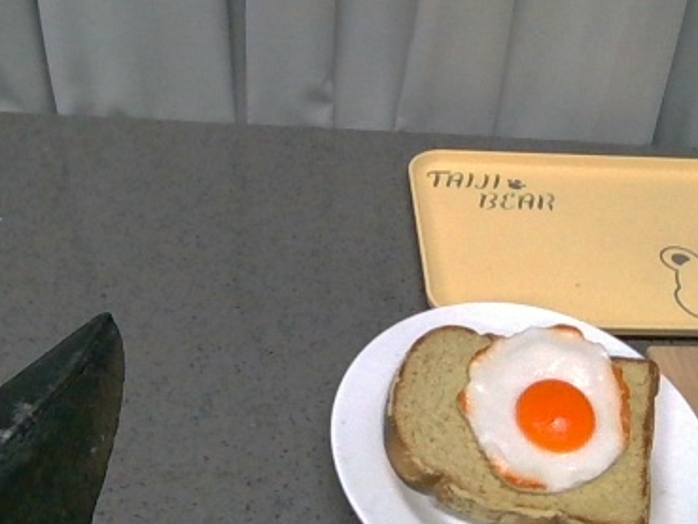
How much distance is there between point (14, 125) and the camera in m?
0.714

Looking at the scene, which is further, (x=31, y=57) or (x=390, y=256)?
(x=31, y=57)

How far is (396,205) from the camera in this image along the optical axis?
640 millimetres

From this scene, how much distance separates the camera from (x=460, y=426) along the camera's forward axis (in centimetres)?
37.9

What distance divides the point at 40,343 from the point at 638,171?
528 mm

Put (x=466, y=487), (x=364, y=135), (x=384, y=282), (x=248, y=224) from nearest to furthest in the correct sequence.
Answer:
(x=466, y=487)
(x=384, y=282)
(x=248, y=224)
(x=364, y=135)

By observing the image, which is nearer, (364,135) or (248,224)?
(248,224)

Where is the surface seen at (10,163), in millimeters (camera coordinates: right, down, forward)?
(-295, -86, 658)

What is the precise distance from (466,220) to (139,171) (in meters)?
0.286

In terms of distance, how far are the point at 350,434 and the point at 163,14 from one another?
0.445 m

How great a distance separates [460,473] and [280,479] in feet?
0.328

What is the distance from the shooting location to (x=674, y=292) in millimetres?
560

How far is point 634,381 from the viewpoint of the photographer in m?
0.386

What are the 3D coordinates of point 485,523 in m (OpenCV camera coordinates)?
(0.067, 0.128, 0.381)

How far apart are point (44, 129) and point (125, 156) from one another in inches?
3.82

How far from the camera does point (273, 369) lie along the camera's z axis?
48.0cm

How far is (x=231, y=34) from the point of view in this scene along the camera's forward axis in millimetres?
692

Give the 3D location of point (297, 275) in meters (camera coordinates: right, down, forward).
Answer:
(-0.037, 0.009, 0.556)

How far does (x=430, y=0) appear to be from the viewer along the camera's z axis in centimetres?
65.0

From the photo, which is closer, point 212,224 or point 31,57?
point 212,224

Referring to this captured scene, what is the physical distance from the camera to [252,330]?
50.7 centimetres

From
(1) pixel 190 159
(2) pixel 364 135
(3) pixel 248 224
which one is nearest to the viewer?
(3) pixel 248 224

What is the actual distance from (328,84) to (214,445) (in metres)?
0.398
